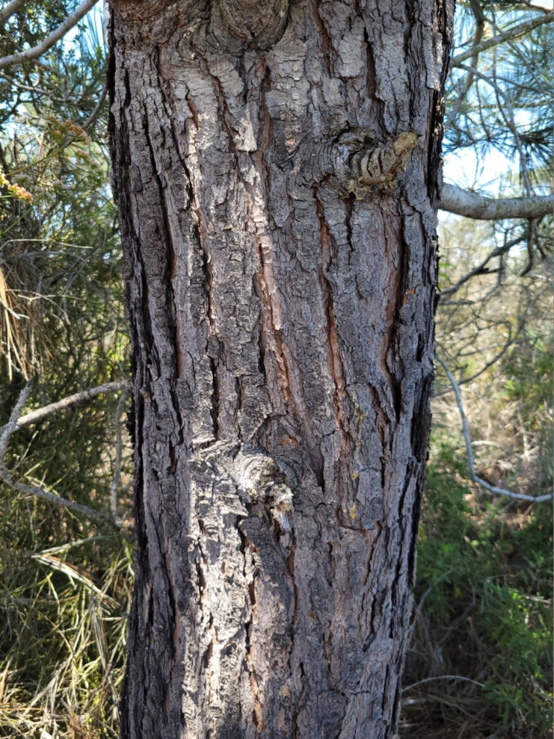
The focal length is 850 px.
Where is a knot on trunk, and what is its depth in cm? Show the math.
Pixel: (365, 161)
Endpoints: (319, 169), (410, 153)
Apparent size = sqrt((410 - 319)^2 + (169 - 153)^2) = 92 px
True size: about 7.4 cm
Depth = focal length * true size / apparent size = 850 * 7.4 / 92 = 68.4 cm
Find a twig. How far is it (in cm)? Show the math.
Pixel: (118, 456)
Endpoints: (115, 522), (127, 383)
Apparent size = sqrt((127 - 115)^2 + (522 - 383)^2) = 140 px
True size: about 18.3 cm
Depth = focal length * true size / apparent size = 850 * 18.3 / 140 = 111.1 cm
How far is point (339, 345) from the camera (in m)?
0.719
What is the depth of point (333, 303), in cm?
71.4
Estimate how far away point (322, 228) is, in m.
0.704
